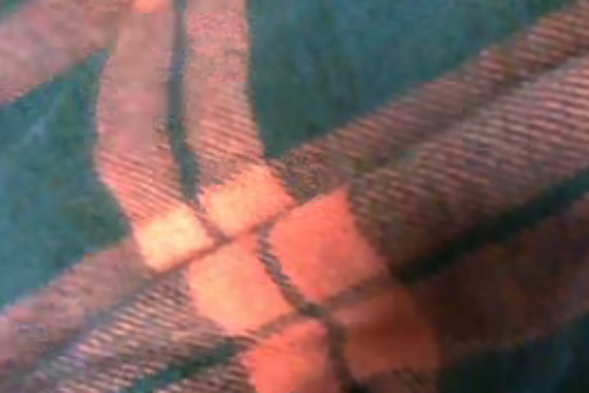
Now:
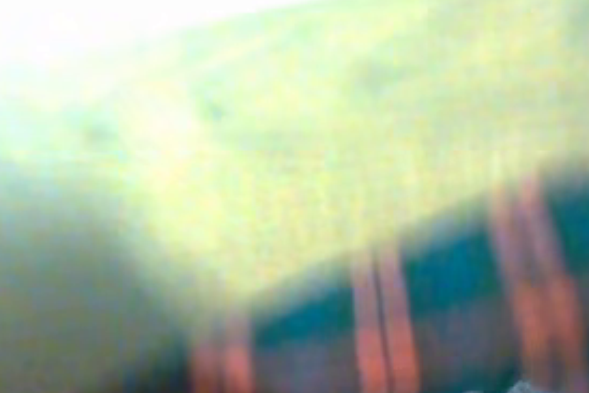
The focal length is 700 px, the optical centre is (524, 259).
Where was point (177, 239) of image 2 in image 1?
out of view
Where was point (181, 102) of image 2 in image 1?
out of view
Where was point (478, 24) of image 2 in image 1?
out of view
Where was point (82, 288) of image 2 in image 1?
out of view
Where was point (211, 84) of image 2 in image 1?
out of view
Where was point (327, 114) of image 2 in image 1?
out of view
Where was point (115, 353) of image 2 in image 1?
out of view
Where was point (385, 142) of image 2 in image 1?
out of view
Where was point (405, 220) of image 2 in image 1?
out of view
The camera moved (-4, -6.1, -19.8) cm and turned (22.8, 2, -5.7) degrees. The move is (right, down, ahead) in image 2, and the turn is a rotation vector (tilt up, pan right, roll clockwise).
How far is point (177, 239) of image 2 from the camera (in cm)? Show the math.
In image 1: out of view, so can't triangulate
Depth ≈ 43.1 cm
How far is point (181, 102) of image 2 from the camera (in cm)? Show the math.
In image 1: out of view, so can't triangulate
Depth ≈ 48.9 cm
